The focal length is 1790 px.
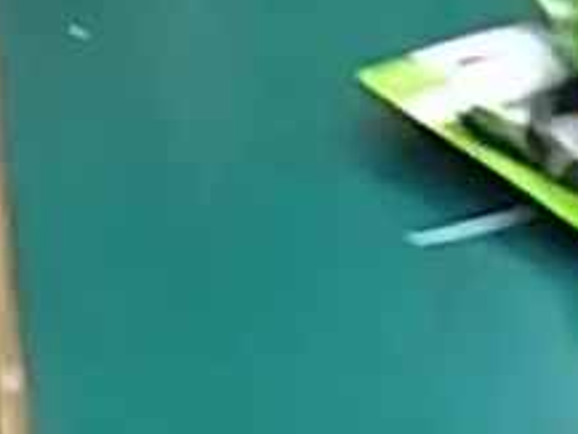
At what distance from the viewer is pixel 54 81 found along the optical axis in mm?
1206

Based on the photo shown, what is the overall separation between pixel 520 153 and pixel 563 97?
0.04 metres

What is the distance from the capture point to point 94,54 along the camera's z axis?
3.896ft

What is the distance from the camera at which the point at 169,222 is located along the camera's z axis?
1213mm

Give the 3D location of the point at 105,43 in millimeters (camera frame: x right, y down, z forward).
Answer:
(-117, -111, 1181)

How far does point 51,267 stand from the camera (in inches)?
50.26

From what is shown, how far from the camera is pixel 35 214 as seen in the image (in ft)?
4.18

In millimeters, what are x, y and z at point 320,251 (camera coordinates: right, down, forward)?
(18, 19, 980)

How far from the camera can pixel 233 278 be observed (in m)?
1.06

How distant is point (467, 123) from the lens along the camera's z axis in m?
0.66

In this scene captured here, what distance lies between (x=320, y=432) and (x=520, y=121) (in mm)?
339

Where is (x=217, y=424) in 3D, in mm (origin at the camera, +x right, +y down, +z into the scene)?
(-41, 121, 1049)

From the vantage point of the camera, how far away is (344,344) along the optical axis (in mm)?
963

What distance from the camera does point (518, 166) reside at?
63.6cm

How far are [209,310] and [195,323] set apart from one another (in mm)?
27
